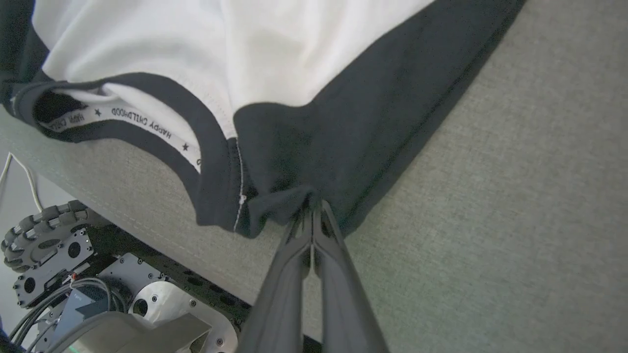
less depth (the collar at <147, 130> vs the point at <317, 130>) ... The point at <317, 130>.
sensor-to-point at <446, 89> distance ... 0.117 m.
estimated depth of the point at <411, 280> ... 0.125 m.
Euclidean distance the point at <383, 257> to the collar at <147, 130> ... 0.160 m.
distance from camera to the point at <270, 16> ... 0.125 m.
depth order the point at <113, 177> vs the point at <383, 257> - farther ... The point at <113, 177>.
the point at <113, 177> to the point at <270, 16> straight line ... 0.154 m.
